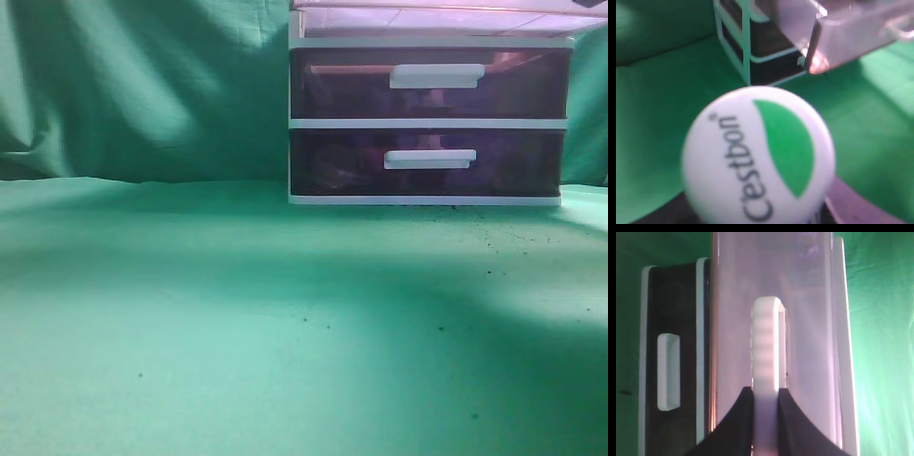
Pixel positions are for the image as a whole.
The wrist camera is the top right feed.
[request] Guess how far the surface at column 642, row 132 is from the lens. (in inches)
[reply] Close to 17.9 inches.
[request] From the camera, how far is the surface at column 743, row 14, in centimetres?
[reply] 40.9 centimetres.
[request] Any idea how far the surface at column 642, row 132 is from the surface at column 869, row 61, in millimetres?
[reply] Around 575 millimetres, point to point.
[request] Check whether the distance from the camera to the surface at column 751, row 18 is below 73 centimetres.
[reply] yes
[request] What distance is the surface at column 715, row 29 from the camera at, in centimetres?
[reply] I'd say 63.7 centimetres.
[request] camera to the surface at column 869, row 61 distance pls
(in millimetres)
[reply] About 621 millimetres from the camera.
